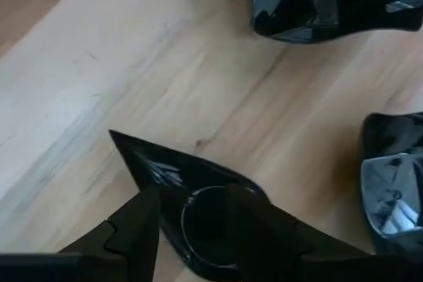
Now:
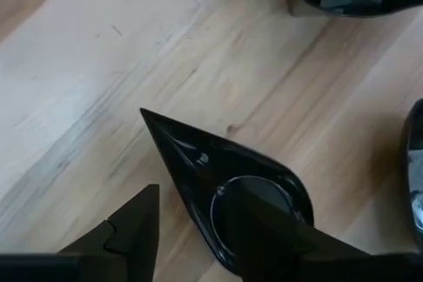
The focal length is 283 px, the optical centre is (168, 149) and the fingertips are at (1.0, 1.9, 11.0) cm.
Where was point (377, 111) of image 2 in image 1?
[337, 124]
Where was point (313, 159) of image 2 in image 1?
[278, 170]
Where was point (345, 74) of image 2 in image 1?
[306, 90]
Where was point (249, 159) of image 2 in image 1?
[215, 173]
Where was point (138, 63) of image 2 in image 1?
[113, 86]
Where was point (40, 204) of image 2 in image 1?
[25, 215]
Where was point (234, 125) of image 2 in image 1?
[203, 140]
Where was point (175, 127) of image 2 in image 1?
[143, 146]
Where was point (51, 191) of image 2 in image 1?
[36, 203]
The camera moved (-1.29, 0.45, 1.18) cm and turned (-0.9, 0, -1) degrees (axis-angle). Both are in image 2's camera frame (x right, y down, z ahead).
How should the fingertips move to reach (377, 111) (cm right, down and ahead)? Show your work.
In image 1: (337, 124)
Lens distortion: small
Without the rotation = (337, 124) rotated by (0.9, 0, 1) degrees = (338, 122)
Parallax in x = 338 - 377 = -39 px
Pixels from centre = 338 - 168 = 170 px
Depth = (focal length * move right - pixels from centre * move ahead) / parallax = (283 * (-1.29) - 170 * 1.18) / (-39) = (-365.07 - 200.6) / (-39) = -565.67 / (-39) = 14.5 cm
Right of the camera: about 10.9 cm
Down from the camera: about -2.0 cm
From the fingertips = (right, down, depth) - fingertips = (10.9, -2.0, 14.5) - (1.0, 1.9, 11.0) = (9.9, -3.9, 3.5) cm
If I closed now, would that point be between the fingertips? no
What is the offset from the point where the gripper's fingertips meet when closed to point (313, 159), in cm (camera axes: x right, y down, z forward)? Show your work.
In image 1: (278, 170)
Lens distortion: small
Without the rotation = (278, 170) rotated by (0.9, 0, 1) degrees = (278, 167)
Parallax in x = 278 - 313 = -35 px
Pixels from centre = 278 - 168 = 110 px
Depth = (focal length * move right - pixels from centre * move ahead) / parallax = (283 * (-1.29) - 110 * 1.18) / (-35) = (-365.07 - 129.8) / (-35) = -494.87 / (-35) = 14.1 cm
Right of the camera = (x - centre x) * depth / focal length = (313 - 168) * 14.1 / 283 = 7.2 cm
Down from the camera = (y - centre y) * depth / focal length = (159 - 149) * 14.1 / 283 = 0.5 cm
From the fingertips = (right, down, depth) - fingertips = (7.2, 0.5, 14.1) - (1.0, 1.9, 11.0) = (6.2, -1.4, 3.1) cm
If I closed now, would that point be between the fingertips? no
